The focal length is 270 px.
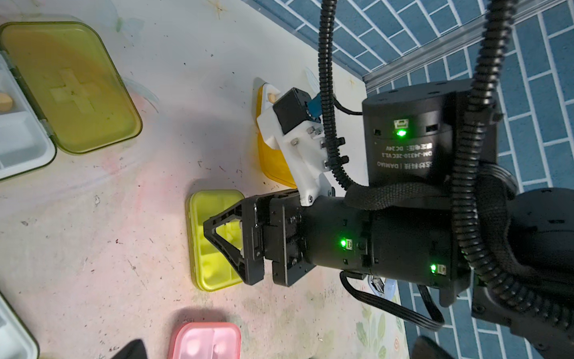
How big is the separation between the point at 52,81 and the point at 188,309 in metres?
0.222

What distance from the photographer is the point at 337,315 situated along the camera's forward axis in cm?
44.4

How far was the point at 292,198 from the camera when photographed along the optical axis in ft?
0.665

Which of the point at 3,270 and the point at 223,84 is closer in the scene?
the point at 3,270

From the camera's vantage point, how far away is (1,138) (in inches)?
7.11

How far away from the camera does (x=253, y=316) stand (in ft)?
1.050

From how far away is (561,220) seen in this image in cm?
14.0

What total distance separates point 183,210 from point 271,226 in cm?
12.9

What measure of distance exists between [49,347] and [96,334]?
1.13 inches

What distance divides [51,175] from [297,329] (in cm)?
32.7

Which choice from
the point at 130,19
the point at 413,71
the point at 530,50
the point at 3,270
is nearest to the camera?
the point at 3,270

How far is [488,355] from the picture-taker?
0.581 metres

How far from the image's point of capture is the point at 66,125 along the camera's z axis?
215 millimetres

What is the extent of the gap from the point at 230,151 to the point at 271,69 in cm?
16.4

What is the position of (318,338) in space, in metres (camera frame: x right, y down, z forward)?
(0.046, 0.225, 0.400)

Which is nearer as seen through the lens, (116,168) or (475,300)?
(475,300)

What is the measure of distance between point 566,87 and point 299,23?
0.513 m

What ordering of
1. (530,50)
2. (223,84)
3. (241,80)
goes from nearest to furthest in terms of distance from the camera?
(223,84), (241,80), (530,50)

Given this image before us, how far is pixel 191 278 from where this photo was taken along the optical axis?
0.889 ft

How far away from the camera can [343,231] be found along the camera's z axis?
173 mm

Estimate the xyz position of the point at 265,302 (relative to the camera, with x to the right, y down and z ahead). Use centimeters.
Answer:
(-2.8, 14.8, 33.8)

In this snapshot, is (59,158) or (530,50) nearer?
(59,158)

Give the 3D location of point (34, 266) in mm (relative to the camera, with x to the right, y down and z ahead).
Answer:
(-182, 58, 186)
